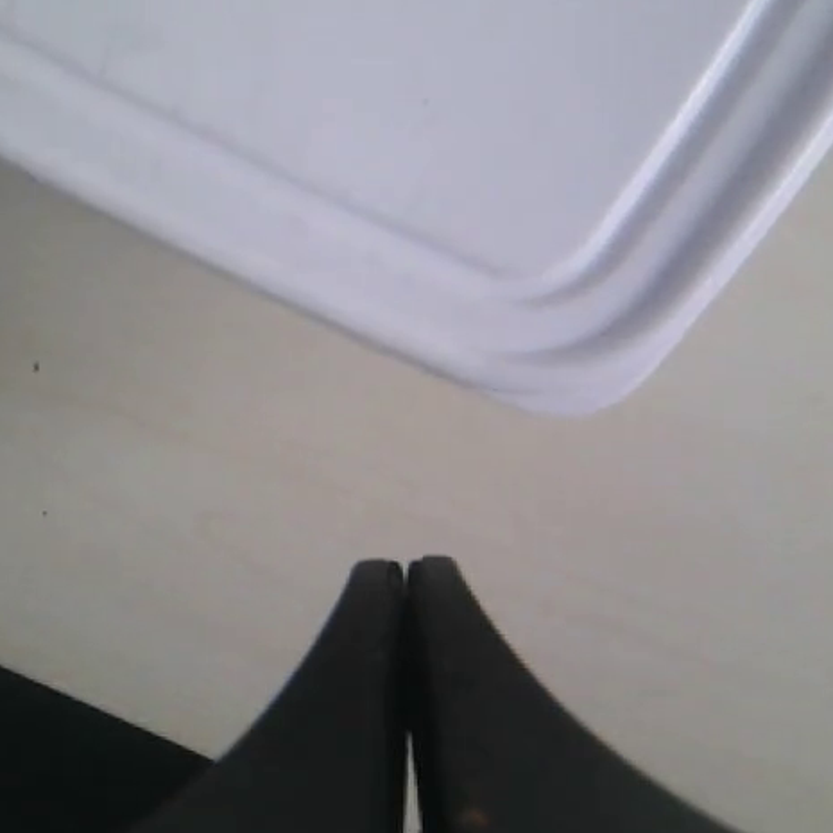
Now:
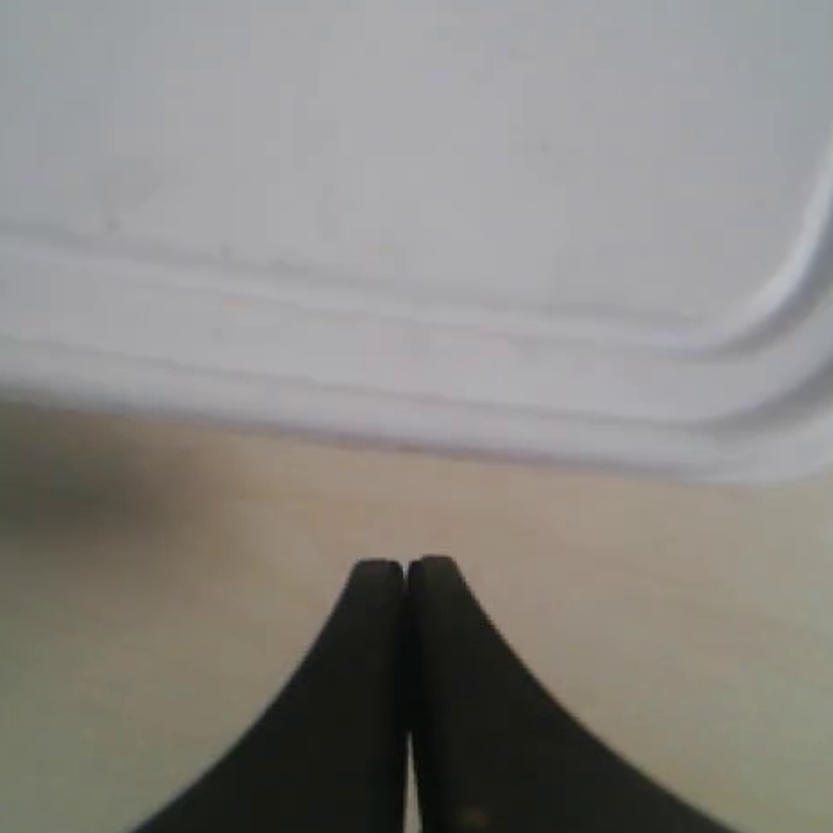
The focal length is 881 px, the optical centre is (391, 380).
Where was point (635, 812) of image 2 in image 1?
on the gripper
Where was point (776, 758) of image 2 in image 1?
out of view
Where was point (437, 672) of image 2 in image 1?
on the gripper
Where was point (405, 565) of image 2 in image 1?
on the gripper
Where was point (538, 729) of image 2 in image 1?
on the gripper
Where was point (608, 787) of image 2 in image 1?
on the gripper
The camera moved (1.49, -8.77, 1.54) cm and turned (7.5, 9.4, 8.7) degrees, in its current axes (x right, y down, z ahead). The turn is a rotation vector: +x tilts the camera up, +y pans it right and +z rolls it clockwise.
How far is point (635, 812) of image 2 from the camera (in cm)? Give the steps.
Same point in image 1: it moves with the camera, so can't triangulate
Depth ≈ 6.2 cm
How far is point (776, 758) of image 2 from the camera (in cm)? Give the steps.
Same point in image 1: out of view, so can't triangulate
Depth ≈ 16.4 cm
